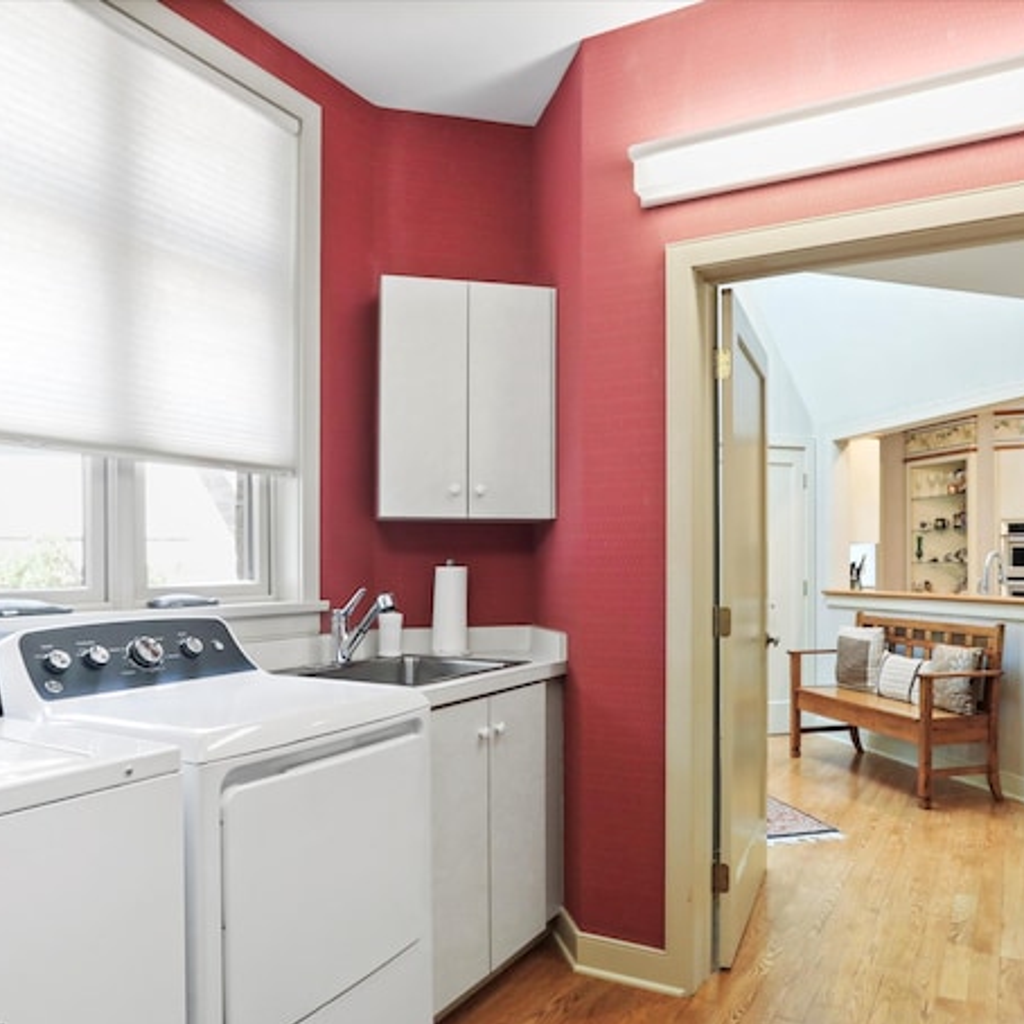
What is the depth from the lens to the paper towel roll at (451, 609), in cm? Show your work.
Edge pixels: (450, 561), (449, 656)
True size across the line of sight ≈ 30.6 cm
Size in the image = √((450 − 449)² + (656 − 561)²) = 95 px
Focal length ≈ 860 px
Depth = focal length × true size / size in the image = 860 × 30.6 / 95 = 277.0 cm
